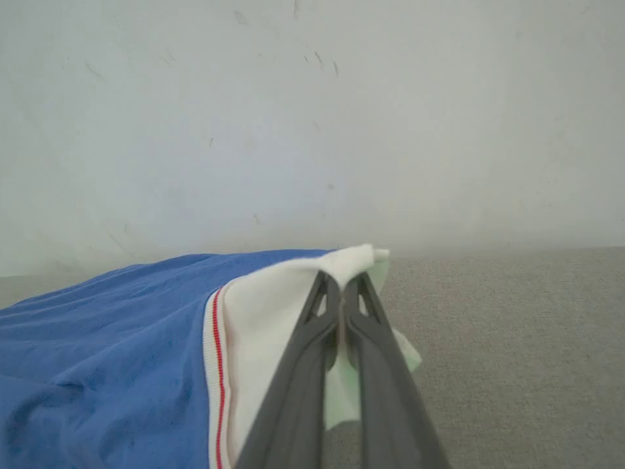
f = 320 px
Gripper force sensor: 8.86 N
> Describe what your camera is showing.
My gripper's fingers are at a blue and cream cloth with a red stripe, which lies on a grey surface in front of a pale, scuffed wall.
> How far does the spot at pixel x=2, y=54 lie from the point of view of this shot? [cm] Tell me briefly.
Estimated at 41.1cm.
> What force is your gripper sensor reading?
8.86 N
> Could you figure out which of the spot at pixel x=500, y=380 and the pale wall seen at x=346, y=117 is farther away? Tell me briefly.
The farther one is the pale wall seen at x=346, y=117.
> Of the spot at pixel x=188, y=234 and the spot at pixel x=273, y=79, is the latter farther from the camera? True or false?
false
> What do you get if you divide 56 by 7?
Dividing 56 by 7 gives 8.
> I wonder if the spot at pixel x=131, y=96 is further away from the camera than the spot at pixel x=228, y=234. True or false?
false
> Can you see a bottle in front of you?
No, there is no bottle in view.
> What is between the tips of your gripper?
Part of the cloth.
